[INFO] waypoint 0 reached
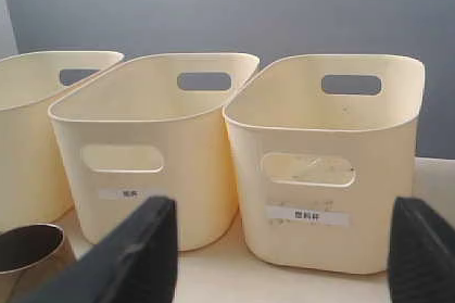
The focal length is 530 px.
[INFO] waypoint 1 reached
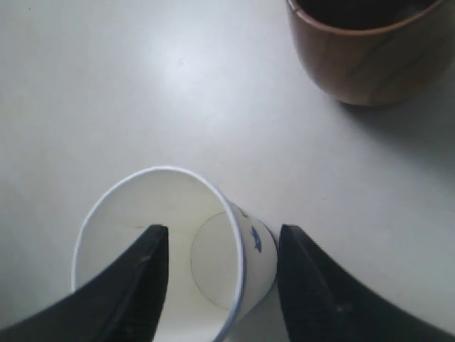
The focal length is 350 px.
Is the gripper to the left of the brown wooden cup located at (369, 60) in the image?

Yes.

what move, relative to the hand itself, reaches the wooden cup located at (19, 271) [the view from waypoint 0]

0.189 m to the left, 0.182 m down and 0.217 m forward.

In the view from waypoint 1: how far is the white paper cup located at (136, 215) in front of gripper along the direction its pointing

0.043 m.

